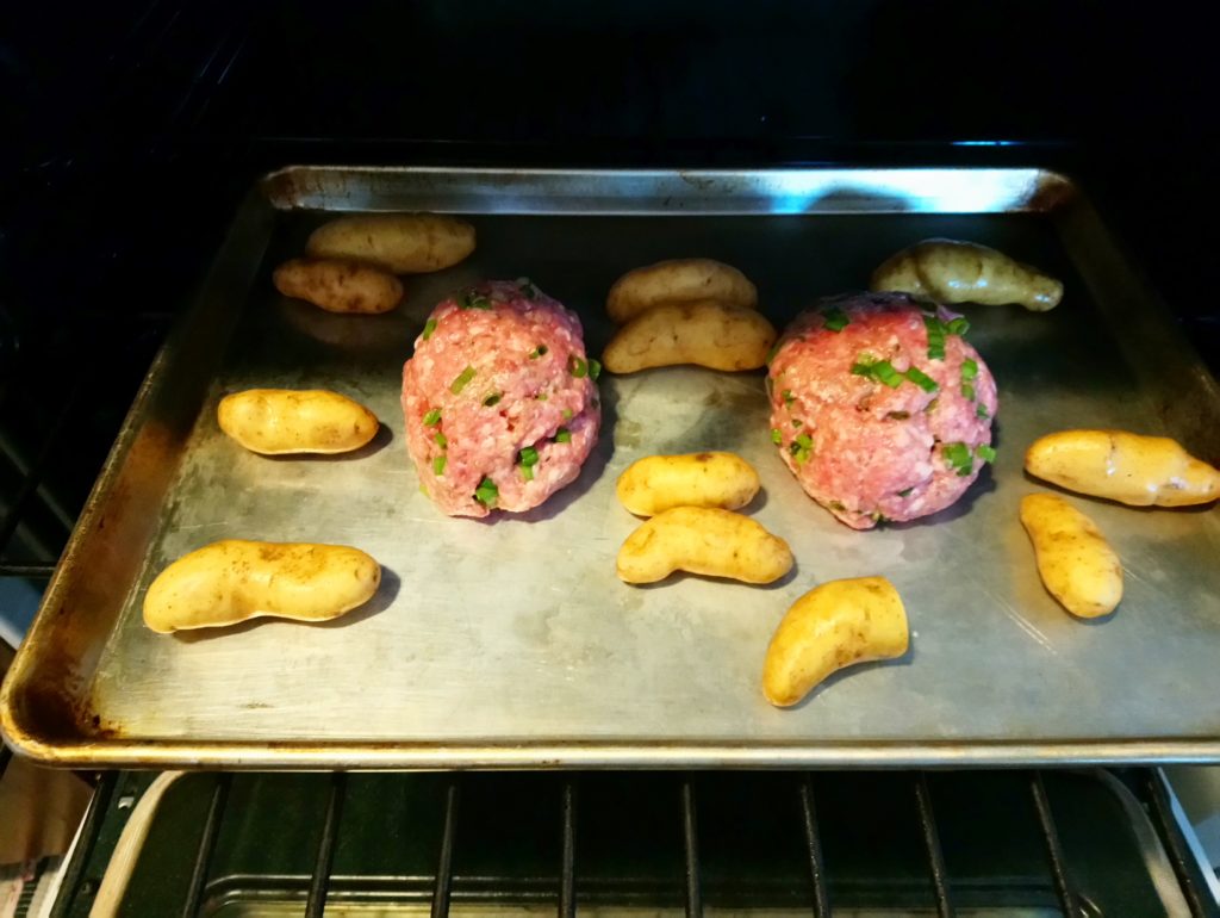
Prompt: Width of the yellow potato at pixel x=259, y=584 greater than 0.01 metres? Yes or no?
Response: Yes.

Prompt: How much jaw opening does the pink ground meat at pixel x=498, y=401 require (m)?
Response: The estimated width of the pink ground meat at pixel x=498, y=401 is 0.083 metres.

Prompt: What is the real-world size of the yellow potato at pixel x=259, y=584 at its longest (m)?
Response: The overall length of the yellow potato at pixel x=259, y=584 works out to 0.091 metres.

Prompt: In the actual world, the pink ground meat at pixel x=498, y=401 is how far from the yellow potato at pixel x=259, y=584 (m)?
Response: Taking depth into account, the pink ground meat at pixel x=498, y=401 and the yellow potato at pixel x=259, y=584 are 0.118 metres apart.

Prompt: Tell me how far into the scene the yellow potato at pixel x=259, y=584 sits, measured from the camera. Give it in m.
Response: The picture puts the yellow potato at pixel x=259, y=584 at a depth of 0.456 metres.

